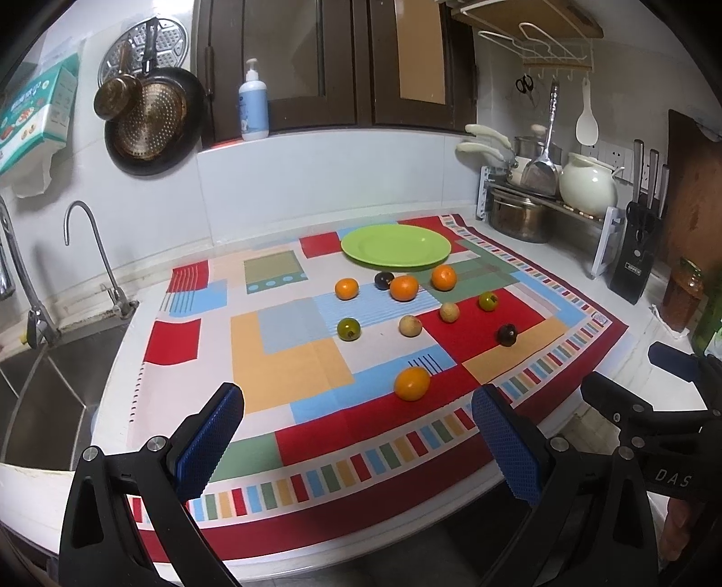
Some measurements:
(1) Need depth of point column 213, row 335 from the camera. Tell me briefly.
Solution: Approximately 34.9 cm.
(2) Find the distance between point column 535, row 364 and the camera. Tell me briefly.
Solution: 28.1 cm, roughly.
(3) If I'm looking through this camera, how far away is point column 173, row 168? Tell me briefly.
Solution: Depth: 41.4 cm.
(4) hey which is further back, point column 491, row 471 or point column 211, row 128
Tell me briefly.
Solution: Point column 211, row 128, I'd say.
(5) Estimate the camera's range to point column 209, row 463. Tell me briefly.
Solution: About 7.1 cm from the camera.
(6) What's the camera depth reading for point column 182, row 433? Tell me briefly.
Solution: About 6.8 cm from the camera.
